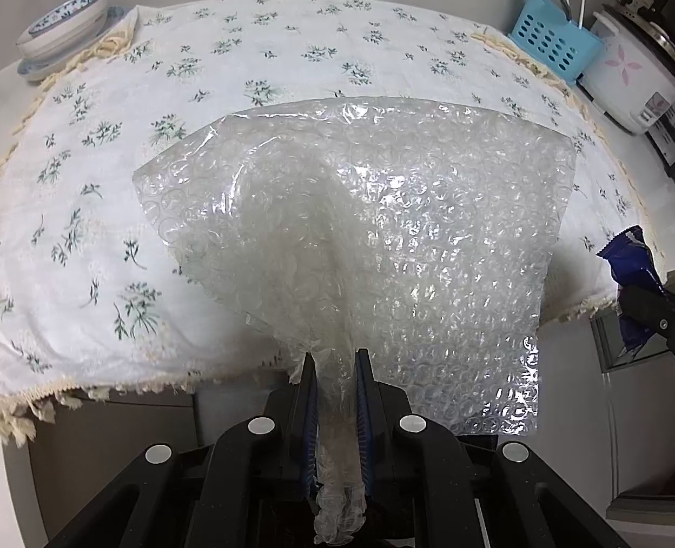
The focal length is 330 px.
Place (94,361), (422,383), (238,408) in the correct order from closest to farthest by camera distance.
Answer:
(422,383), (94,361), (238,408)

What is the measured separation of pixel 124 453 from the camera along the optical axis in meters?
0.390

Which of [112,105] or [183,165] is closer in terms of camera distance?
[183,165]

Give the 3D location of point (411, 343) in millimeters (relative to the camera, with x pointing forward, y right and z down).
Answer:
(133, 30, 29)

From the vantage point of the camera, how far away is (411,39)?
0.390 m

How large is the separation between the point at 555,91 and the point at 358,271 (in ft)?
1.866

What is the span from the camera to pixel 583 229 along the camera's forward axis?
294mm

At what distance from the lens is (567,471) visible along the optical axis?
38.68 inches

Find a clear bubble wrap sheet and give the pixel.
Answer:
(392, 232)

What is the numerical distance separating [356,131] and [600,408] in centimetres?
171.9

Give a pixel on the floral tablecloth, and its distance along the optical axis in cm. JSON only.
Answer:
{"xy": [121, 146], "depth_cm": 24.6}

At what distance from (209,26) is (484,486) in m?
0.533

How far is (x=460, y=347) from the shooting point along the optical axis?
0.135 m

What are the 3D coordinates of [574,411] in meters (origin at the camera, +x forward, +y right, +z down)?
(1.093, 1.038, 0.590)

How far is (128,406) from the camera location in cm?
44.9

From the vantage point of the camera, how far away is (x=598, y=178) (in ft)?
1.129

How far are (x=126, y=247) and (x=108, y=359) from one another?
83mm

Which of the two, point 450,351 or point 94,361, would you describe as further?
point 94,361

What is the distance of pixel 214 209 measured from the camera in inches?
5.29
